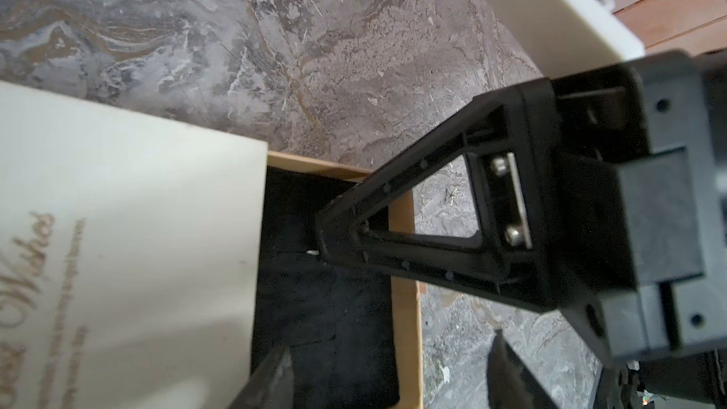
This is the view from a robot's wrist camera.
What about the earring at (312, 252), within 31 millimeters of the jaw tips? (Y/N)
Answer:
N
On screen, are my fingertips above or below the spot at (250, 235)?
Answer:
below
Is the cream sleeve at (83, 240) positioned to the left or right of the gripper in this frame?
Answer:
left
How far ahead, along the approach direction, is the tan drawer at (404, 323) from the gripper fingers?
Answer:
roughly 4 centimeters
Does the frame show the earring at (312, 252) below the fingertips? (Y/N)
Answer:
N
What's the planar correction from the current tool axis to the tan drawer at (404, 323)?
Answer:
right: 1 centimeter, then down: 4 centimeters
